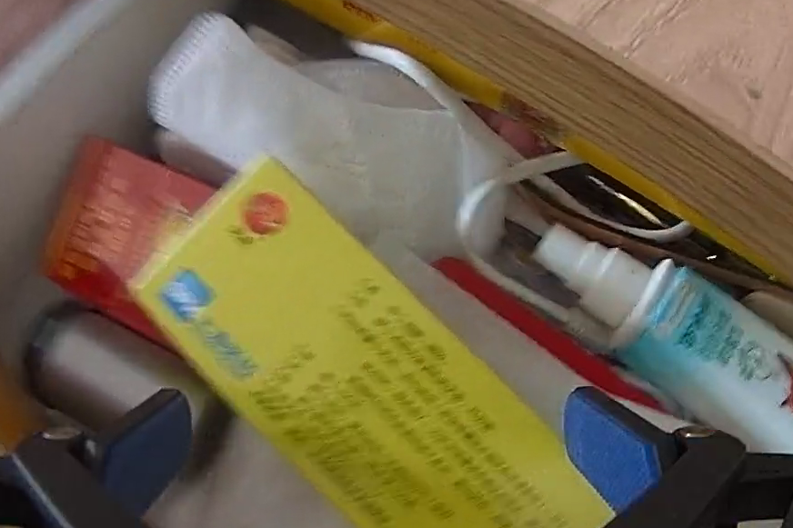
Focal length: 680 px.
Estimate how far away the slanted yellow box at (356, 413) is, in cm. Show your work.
Actual size ~ 5.6 cm
Endpoints: (299, 471), (445, 324)
Size in the image = sqrt((445 - 299)**2 + (471 - 324)**2) = 207 px
Distance = focal length * actual size / size in the image = 680 * 5.6 / 207 = 18.4 cm
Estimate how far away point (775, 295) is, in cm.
22.2
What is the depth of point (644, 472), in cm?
9.5
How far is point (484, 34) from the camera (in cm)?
14.4
